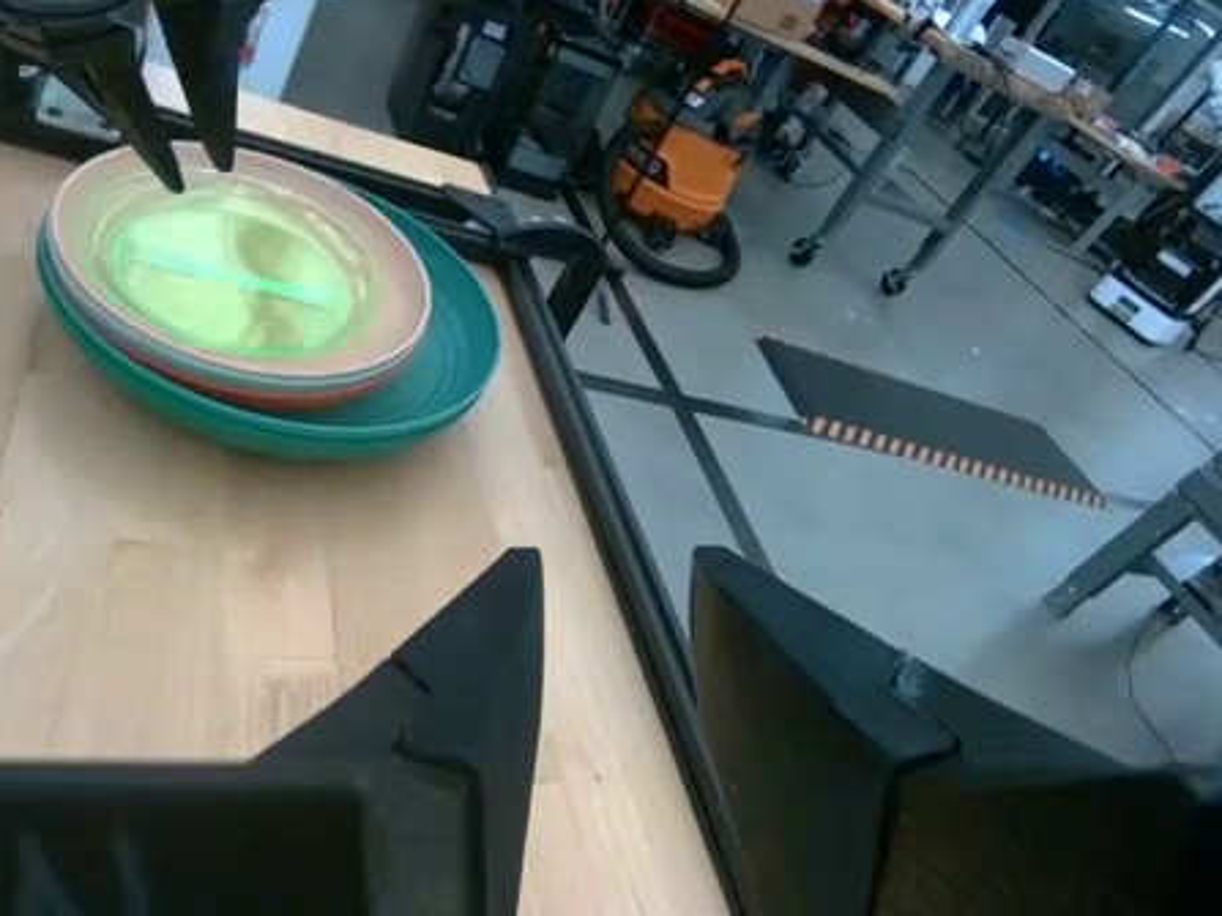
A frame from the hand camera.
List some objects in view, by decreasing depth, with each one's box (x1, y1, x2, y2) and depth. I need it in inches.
1. gray metal workbench: [790, 63, 1058, 295], 140.4 in
2. orange vacuum cleaner: [599, 60, 763, 287], 119.5 in
3. black floor mat: [760, 339, 1107, 509], 113.8 in
4. green plate: [38, 200, 500, 459], 20.5 in

